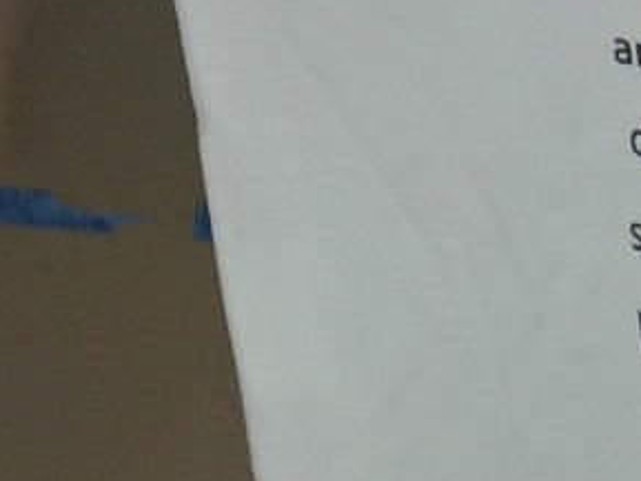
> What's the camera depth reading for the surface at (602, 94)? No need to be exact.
About 221 mm.
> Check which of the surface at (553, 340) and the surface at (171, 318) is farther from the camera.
The surface at (171, 318).
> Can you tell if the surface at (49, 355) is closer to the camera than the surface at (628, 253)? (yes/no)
No.
